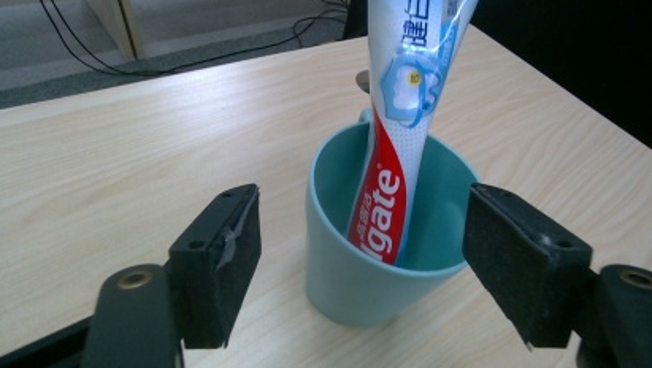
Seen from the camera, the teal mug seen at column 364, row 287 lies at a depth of 15.4cm.
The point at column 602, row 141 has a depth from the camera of 39.4cm.
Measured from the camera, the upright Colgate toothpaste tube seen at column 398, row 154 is 14.7cm away.
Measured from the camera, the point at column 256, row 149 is 29.2cm away.
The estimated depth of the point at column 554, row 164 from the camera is 35.3cm.
